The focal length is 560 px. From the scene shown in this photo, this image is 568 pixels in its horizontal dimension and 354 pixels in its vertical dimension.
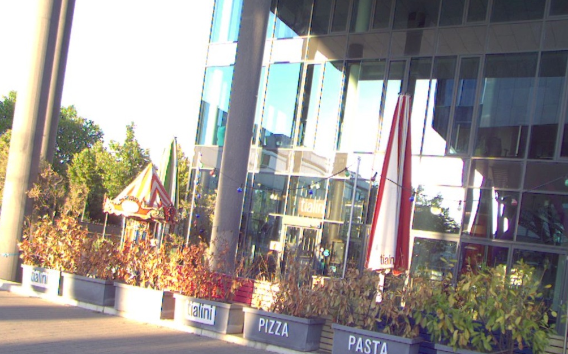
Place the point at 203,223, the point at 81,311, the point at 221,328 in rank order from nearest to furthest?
the point at 221,328 < the point at 81,311 < the point at 203,223

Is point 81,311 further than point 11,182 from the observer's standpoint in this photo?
No

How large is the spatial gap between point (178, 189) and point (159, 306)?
786 centimetres

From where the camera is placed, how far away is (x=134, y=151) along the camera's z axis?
31.0 metres

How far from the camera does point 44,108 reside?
1188 cm

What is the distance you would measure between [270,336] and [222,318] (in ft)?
2.63

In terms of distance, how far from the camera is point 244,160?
12045mm

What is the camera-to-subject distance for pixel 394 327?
22.0ft

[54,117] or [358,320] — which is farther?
[54,117]

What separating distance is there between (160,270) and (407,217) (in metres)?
4.86

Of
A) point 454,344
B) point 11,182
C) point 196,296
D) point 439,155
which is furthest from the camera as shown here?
point 439,155

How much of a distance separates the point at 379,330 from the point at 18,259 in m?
8.05

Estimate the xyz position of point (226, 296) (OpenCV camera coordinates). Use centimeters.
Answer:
(-83, 165, 786)

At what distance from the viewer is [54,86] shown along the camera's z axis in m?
13.9

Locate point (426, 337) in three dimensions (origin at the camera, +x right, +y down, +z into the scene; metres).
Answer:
(1.75, 1.90, 6.70)

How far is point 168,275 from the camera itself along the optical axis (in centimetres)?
888

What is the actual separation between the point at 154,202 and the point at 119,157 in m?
20.4

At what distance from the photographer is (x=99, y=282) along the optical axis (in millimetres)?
8814

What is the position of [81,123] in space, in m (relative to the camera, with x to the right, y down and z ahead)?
(-26.93, -6.75, 75.42)

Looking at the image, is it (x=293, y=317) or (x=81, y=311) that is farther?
(x=81, y=311)

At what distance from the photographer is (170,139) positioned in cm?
1563

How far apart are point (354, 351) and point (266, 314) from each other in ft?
4.30

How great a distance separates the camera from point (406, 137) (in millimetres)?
10854
